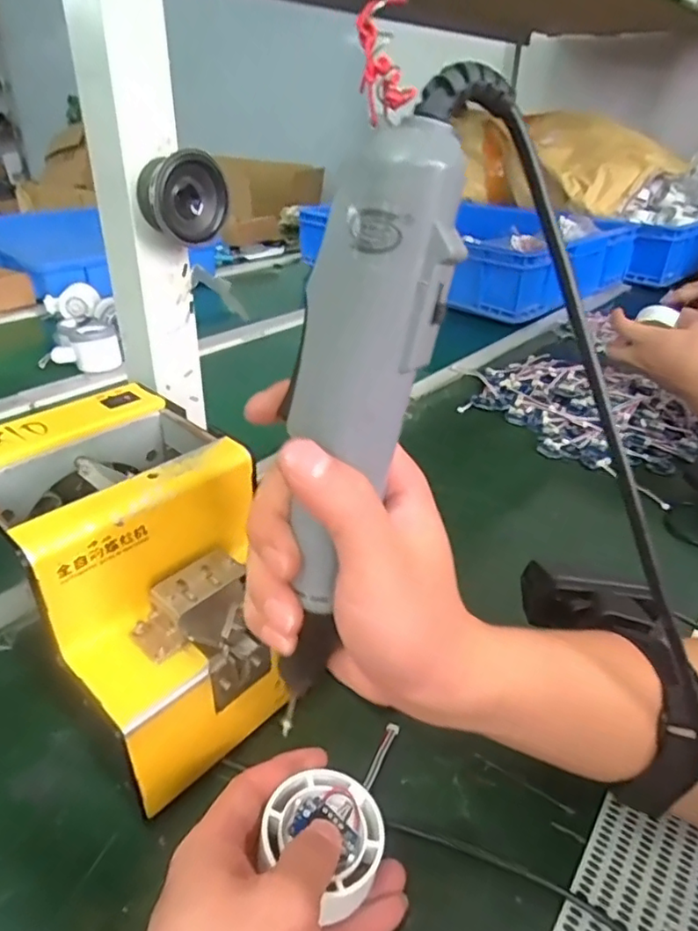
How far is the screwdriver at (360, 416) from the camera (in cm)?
19.8
